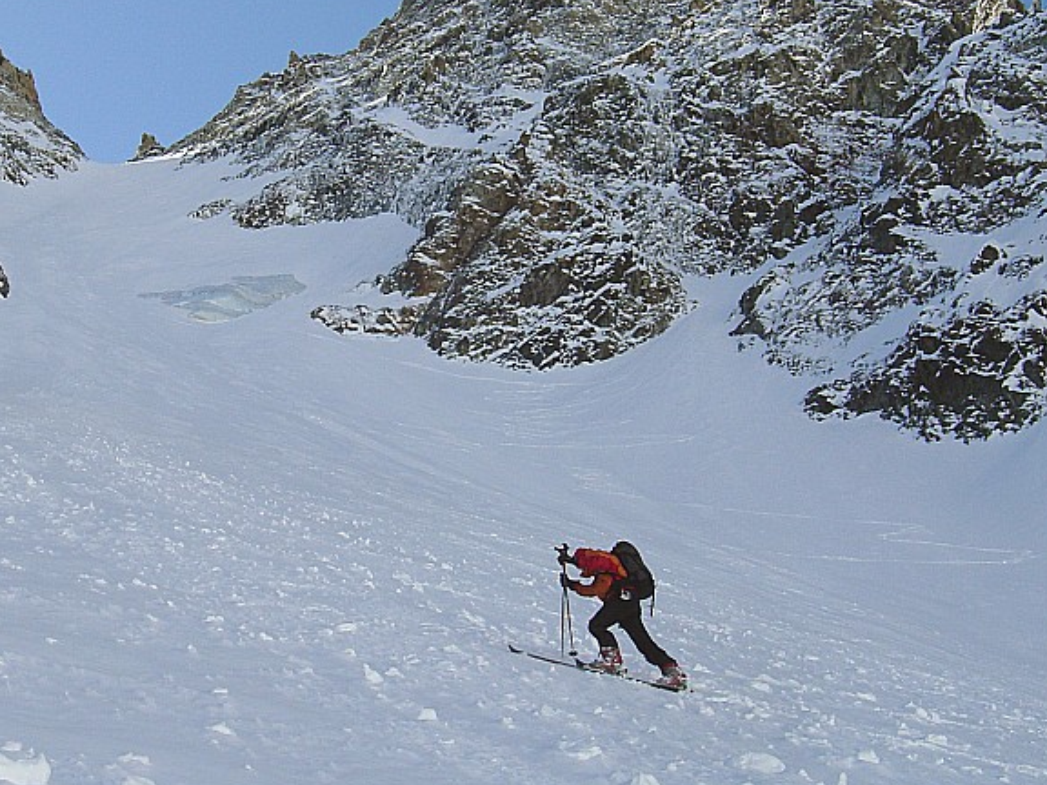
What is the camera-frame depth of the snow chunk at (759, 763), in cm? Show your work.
Opposite edges: (739, 761), (785, 767)
True size parallel to the image plane ≈ 33.5 cm
Apparent size = √((785 − 739)² + (767 − 761)²) = 46 px
Focal length ≈ 1040 px
Distance from the camera = focal length × true size / apparent size = 1040 × 33.5 / 46 = 757.4 cm
